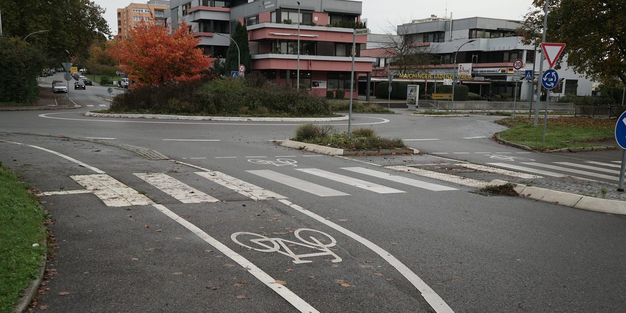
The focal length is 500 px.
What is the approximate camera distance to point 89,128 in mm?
21109

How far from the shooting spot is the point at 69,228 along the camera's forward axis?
20.9ft

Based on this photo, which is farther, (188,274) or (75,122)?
(75,122)

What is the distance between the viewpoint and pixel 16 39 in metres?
39.0

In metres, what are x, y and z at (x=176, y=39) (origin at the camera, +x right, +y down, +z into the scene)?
(-9.64, -8.28, 35.62)

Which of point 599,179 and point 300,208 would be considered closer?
point 300,208

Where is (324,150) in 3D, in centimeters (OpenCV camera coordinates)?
(34, -17, 1528)

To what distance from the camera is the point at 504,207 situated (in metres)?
8.24

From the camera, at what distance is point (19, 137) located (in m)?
16.8

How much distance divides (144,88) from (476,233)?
27744 millimetres

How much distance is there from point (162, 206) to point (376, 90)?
6715 centimetres

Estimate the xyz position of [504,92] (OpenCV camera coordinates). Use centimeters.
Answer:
(2958, -998, 7806)

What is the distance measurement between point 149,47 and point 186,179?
26805mm

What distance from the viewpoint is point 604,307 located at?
4.36m

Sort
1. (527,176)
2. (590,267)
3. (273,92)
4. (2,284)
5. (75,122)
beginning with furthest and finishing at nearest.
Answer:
(273,92) > (75,122) > (527,176) > (590,267) > (2,284)

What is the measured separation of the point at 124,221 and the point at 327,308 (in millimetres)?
3628

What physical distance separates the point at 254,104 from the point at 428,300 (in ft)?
90.5

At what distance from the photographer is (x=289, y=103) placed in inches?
1267

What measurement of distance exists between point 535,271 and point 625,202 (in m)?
3.97

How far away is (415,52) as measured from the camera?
76500 mm

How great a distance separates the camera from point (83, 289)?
4.48m

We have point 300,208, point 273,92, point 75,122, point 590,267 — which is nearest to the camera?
point 590,267

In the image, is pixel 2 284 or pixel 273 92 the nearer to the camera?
pixel 2 284
